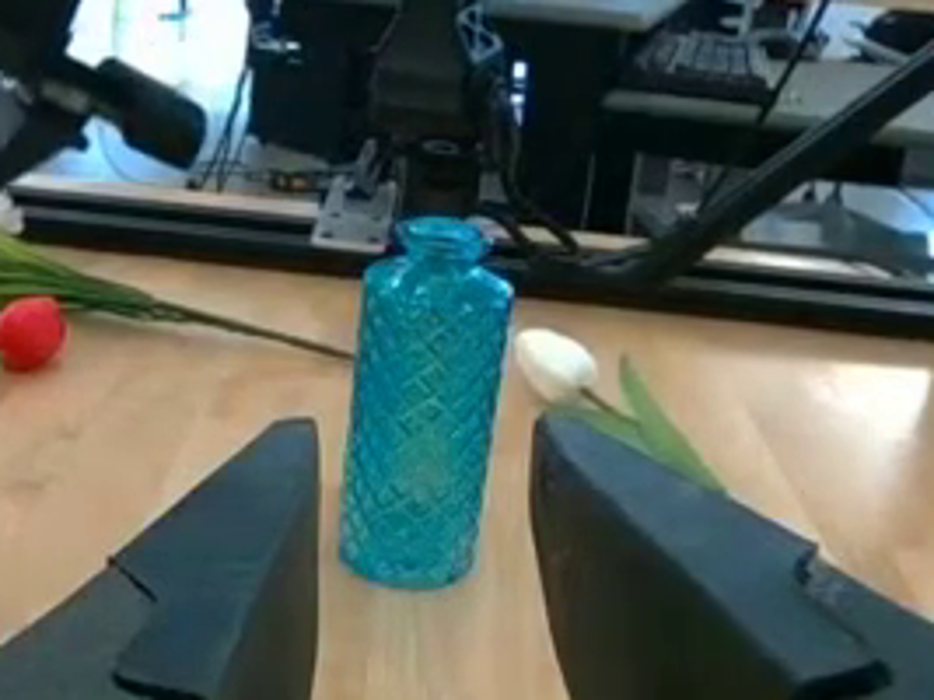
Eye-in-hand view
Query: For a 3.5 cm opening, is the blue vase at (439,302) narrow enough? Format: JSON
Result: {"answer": false}
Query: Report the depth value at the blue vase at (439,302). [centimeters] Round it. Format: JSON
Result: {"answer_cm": 39}
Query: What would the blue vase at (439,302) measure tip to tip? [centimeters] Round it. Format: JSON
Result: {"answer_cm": 14}
